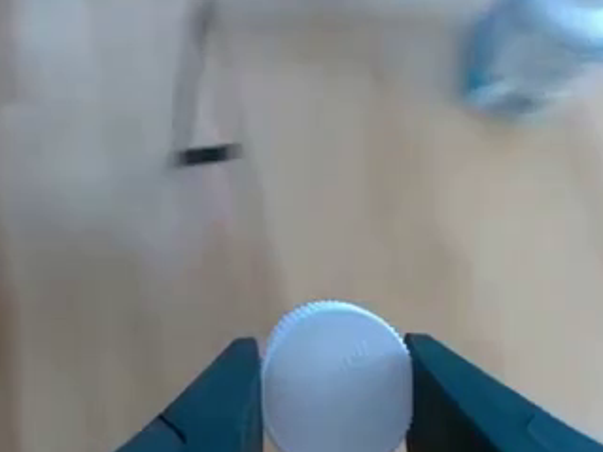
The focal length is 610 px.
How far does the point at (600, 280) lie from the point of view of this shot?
262mm

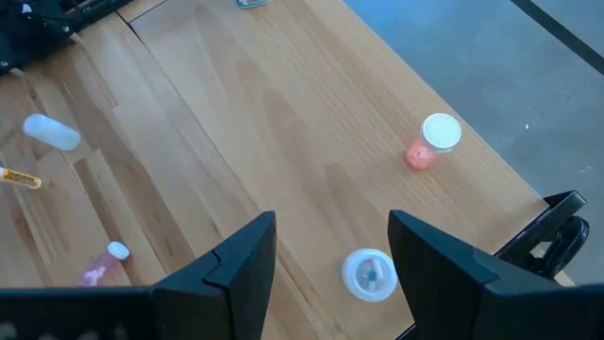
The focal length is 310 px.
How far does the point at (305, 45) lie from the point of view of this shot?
309mm

